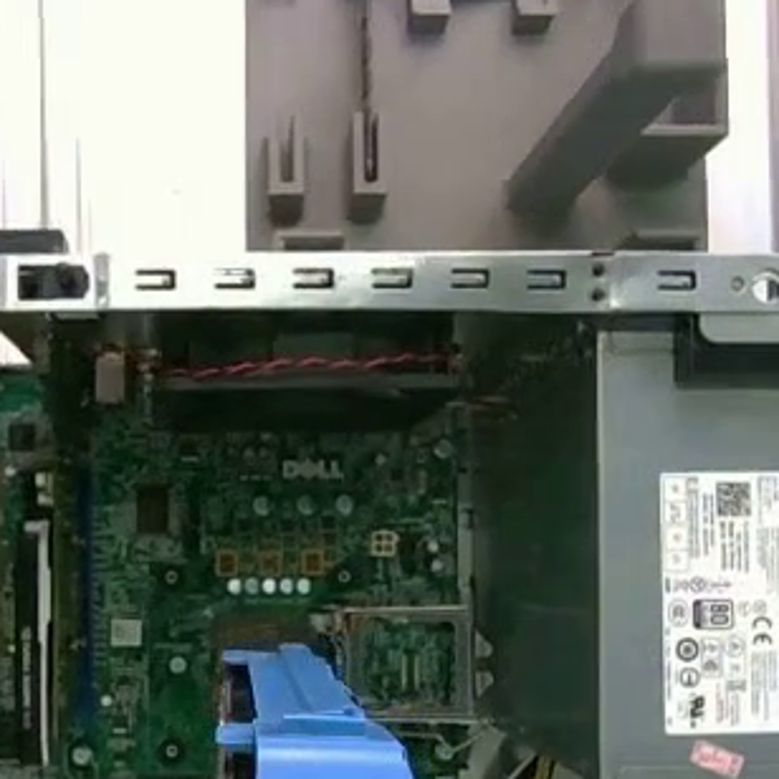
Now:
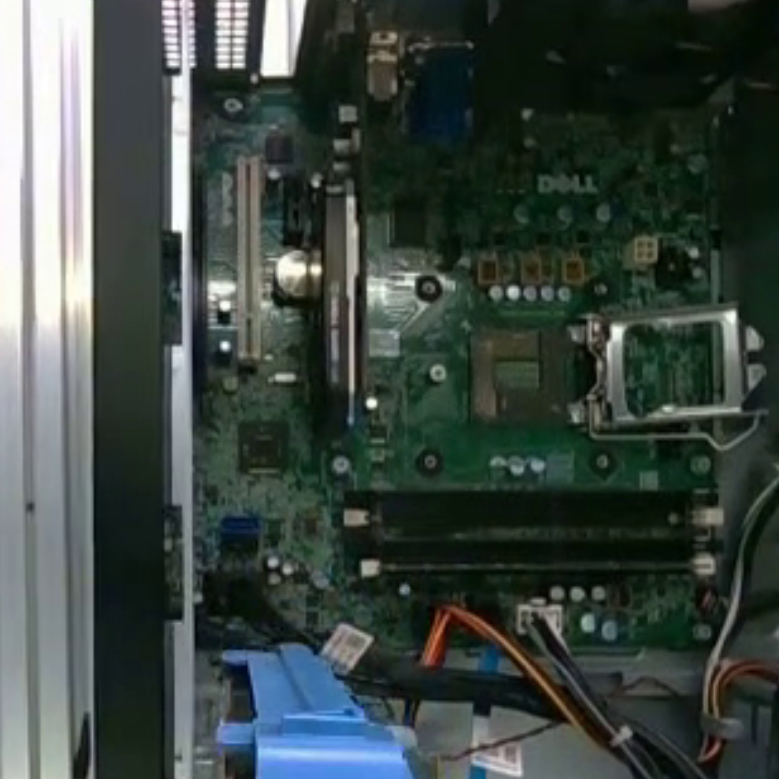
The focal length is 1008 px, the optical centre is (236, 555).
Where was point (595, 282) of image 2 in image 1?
[339, 569]
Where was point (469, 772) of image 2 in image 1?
out of view
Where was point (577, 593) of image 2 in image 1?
out of view
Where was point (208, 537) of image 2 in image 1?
out of view
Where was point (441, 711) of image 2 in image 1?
out of view
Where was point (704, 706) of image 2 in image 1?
out of view
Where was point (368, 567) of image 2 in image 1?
out of view
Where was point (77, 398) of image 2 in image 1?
out of view
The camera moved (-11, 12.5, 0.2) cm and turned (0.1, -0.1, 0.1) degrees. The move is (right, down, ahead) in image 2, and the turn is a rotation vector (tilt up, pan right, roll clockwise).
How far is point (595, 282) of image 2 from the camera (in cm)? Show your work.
Match in image 1: (339, 569)
Lens distortion: small
Corrected for the turn = (339, 569) rotated by (-0.1, 0.1, -0.1) degrees = (341, 571)
Parallax in y = 571 - 282 = 289 px
Pixels from centre = 571 - 555 = 16 px
Depth = (focal length × move down - pixels from centre × move ahead) / parallax = (1008 × 12.5 - 16 × 0.2) / 289 = (12600 - 3.2) / 289 = 12596.8 / 289 = 43.6 cm
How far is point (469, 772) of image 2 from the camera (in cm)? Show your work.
Match in image 1: out of view, so can't triangulate
Depth ≈ 37.9 cm
